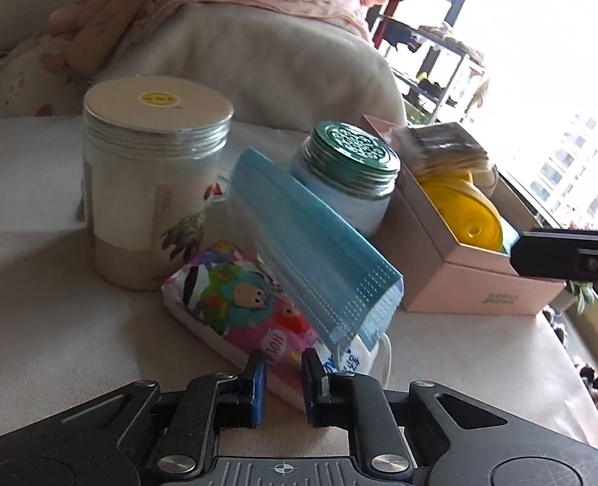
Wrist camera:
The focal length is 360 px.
Measured from the camera, the tall jar near (151, 184) is 5.7 inches away.
The segment joining the blue face mask near (311, 243) and the green-lidded jar near (349, 170) has a length of 2.7 inches.
The z-distance from the camera to the cloth-covered table near (16, 291) is 6.1 inches.
Looking at the blue face mask near (311, 243) and the green-lidded jar near (349, 170), the one further back is the green-lidded jar.
The distance between the camera and the spot at (583, 367) comes out to 45.0 inches.
